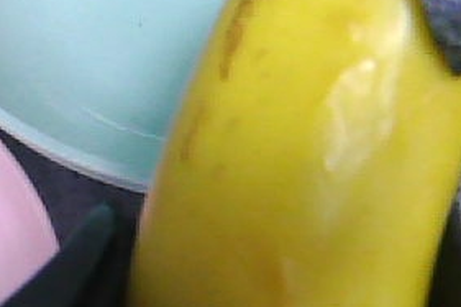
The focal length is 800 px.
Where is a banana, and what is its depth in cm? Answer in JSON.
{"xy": [325, 132], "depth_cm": 9.1}
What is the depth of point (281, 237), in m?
0.091
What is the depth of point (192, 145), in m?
0.098
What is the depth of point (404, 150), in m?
0.093
